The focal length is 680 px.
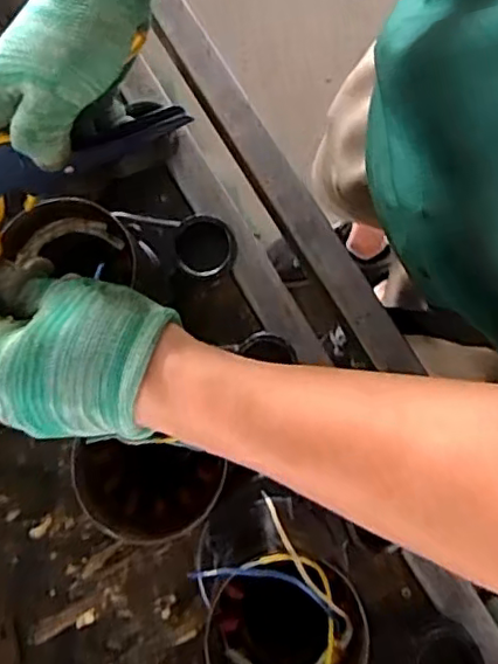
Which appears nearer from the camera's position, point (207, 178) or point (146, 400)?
point (146, 400)

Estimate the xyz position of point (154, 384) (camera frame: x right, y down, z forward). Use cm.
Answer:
(-4.6, 2.2, 34.8)

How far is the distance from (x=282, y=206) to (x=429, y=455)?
1.093ft

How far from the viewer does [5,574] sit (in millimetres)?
598

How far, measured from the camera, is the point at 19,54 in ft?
1.07

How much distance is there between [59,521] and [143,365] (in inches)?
11.92

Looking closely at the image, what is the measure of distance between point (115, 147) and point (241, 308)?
238 mm

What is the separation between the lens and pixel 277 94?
137.3cm

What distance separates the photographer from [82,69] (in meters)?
0.33

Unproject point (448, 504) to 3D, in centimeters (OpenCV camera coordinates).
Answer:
(8.6, 7.0, 31.4)

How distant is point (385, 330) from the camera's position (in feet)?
1.97

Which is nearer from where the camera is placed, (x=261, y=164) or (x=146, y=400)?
(x=146, y=400)

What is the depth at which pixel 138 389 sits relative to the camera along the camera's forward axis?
1.147 feet

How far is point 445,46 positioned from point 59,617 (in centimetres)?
51.8

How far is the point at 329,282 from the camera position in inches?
24.17

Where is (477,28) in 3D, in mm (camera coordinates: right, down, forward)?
(110, -145, 300)

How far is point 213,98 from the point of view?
1.985 feet

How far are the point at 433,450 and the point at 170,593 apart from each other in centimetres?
34.8

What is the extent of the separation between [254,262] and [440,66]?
1.012 ft

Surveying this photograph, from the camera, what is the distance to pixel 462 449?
1.050 ft
